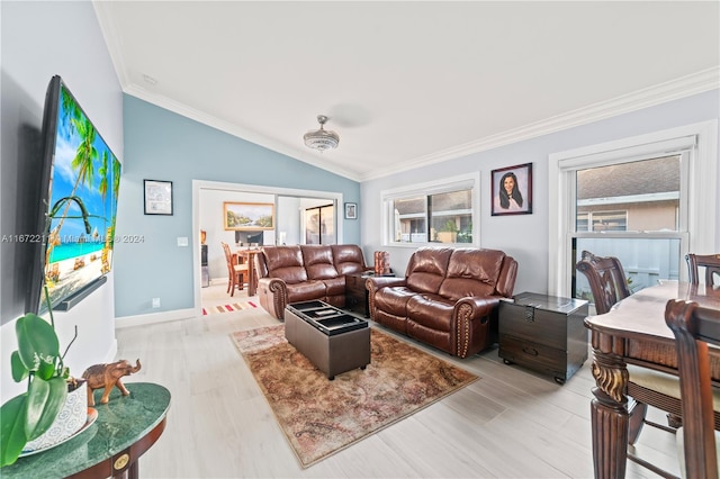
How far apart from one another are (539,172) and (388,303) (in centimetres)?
222

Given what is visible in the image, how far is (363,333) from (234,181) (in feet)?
11.2

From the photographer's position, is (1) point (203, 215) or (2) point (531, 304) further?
(1) point (203, 215)

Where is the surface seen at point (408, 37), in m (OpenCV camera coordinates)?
(0.37, -1.51, 2.18)

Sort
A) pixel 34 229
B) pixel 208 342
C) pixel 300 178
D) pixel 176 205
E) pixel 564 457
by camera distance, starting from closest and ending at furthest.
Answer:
pixel 34 229, pixel 564 457, pixel 208 342, pixel 176 205, pixel 300 178

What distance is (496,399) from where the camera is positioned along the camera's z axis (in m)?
2.08

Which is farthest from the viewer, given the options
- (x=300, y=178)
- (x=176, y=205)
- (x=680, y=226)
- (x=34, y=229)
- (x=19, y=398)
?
(x=300, y=178)

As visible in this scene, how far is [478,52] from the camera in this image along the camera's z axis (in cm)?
224

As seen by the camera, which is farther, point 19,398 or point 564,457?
point 564,457

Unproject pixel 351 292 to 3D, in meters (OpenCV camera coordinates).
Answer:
(-0.13, 0.82, 4.45)

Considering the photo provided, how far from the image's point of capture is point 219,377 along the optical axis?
247 centimetres

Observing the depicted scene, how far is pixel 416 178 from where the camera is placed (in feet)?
15.5

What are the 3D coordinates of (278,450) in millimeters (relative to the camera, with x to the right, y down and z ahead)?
(-459, 1188, 1640)

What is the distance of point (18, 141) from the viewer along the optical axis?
1.12 metres

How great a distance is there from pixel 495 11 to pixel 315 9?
1219 mm

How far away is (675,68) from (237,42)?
3.46 metres

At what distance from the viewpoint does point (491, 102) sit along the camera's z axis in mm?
2885

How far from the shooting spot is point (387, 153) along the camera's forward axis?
4.57 meters

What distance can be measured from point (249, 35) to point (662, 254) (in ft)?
13.2

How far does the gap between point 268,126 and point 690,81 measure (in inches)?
175

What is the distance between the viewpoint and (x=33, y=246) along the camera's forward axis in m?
1.19

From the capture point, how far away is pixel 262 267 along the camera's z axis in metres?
4.47
